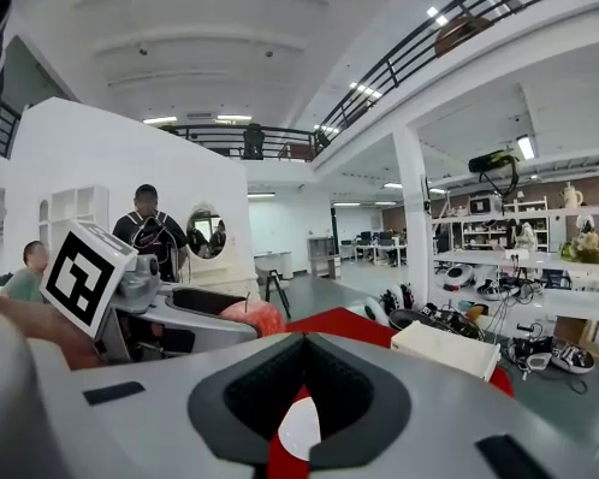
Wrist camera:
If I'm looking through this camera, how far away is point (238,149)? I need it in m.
around 3.887 m
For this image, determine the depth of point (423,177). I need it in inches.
around 71.1 in
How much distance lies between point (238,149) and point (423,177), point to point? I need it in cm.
around 376.6 cm
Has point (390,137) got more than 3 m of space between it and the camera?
no
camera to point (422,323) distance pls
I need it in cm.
around 150.4 cm
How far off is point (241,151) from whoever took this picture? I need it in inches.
around 158.0 in
